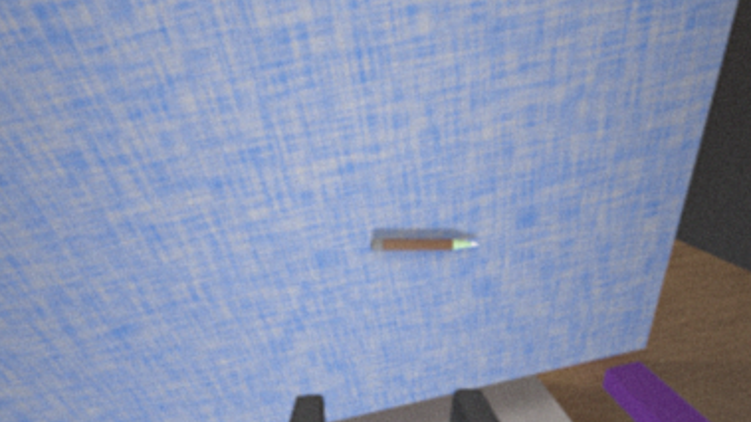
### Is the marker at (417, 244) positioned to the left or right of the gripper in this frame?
The marker at (417, 244)? right.

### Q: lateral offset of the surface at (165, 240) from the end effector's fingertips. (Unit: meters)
Should be 0.163 meters left.

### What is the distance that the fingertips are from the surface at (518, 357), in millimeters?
Approximately 377 millimeters.

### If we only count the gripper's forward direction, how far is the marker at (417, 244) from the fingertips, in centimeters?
About 22.4 centimeters, forward only.

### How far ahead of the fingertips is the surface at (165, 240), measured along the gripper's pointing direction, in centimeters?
Still 21.8 centimeters.

